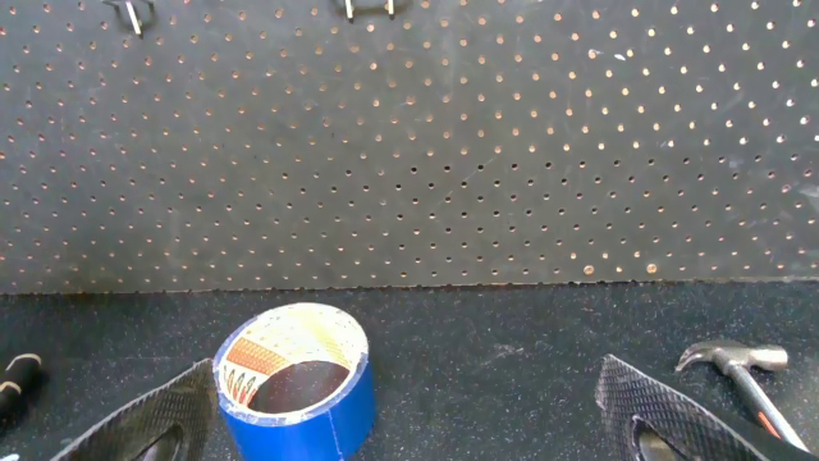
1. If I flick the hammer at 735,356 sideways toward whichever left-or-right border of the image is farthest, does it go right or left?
left
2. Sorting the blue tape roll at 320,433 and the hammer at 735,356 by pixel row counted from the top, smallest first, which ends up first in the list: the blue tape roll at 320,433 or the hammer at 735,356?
the hammer
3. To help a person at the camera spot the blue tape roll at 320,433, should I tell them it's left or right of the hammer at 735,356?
left
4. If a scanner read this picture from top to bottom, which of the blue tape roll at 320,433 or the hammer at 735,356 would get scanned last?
the blue tape roll
